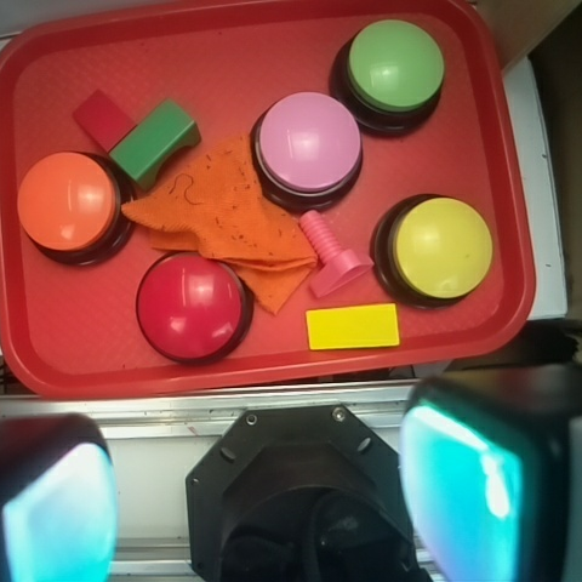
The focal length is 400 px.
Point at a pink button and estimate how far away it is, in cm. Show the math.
Location: (309, 133)
Edges: (273, 106), (345, 178)
Span in the image = sqrt((345 - 273)^2 + (178 - 106)^2) = 102 px
Physical span: about 7.1 cm
Depth = focal length * physical span / span in the image = 400 * 7.1 / 102 = 27.8 cm
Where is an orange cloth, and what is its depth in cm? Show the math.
Location: (212, 211)
Edges: (183, 170), (270, 311)
Span in the image = sqrt((270 - 183)^2 + (311 - 170)^2) = 166 px
Physical span: about 12.0 cm
Depth = focal length * physical span / span in the image = 400 * 12.0 / 166 = 28.9 cm
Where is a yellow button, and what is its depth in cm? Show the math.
Location: (441, 249)
Edges: (442, 198), (442, 297)
Span in the image = 297 - 198 = 99 px
Physical span: about 7.0 cm
Depth = focal length * physical span / span in the image = 400 * 7.0 / 99 = 28.3 cm
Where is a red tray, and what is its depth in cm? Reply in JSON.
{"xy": [226, 60], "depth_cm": 31.1}
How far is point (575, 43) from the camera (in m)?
0.29
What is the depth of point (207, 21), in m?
0.31
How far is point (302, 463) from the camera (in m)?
0.23
